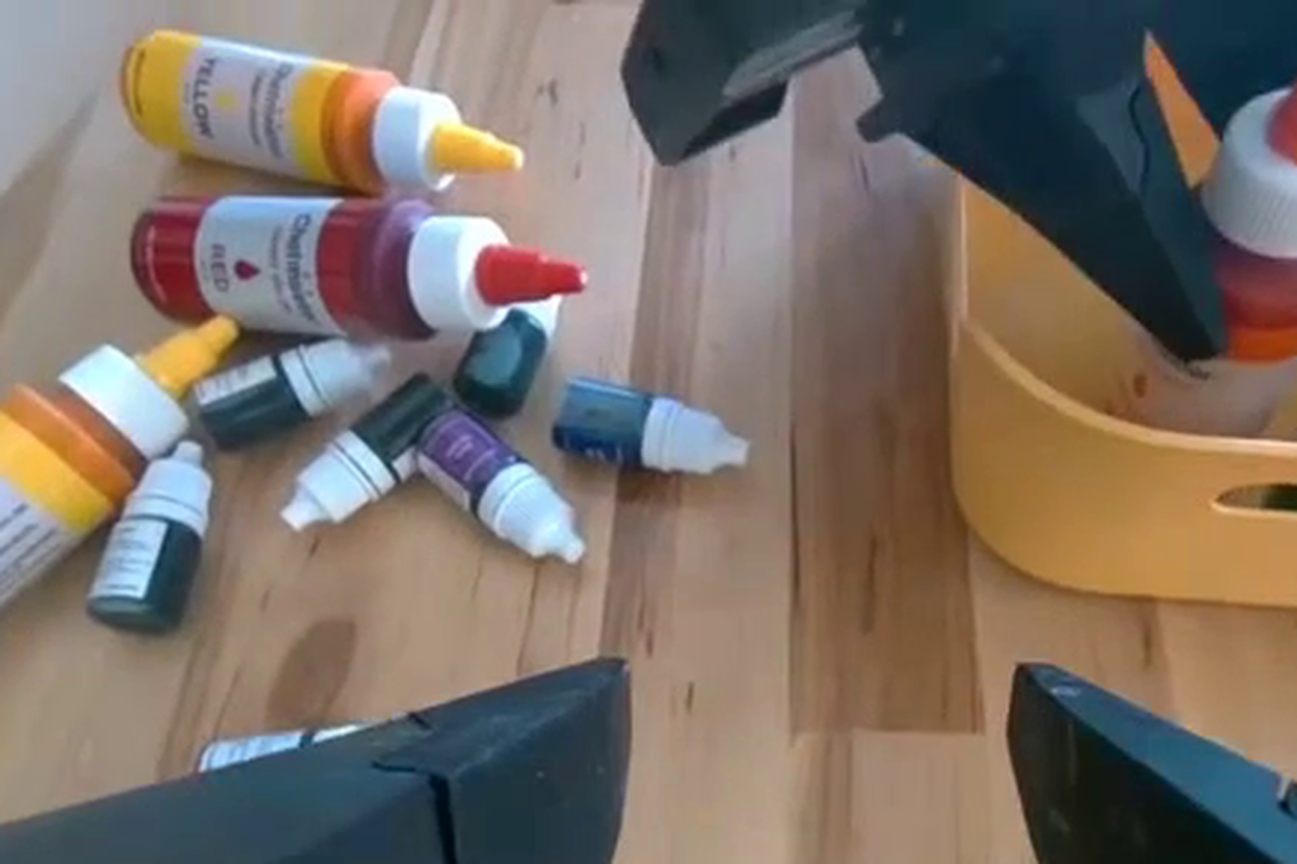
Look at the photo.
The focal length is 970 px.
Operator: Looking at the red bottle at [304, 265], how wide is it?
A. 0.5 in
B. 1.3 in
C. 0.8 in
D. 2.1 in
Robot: B.
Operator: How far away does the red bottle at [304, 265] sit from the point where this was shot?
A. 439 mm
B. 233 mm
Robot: B.
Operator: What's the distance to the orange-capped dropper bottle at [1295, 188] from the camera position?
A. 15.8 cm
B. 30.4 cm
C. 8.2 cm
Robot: A.
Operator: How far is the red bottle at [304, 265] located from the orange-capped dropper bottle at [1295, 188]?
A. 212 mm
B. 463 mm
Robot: A.
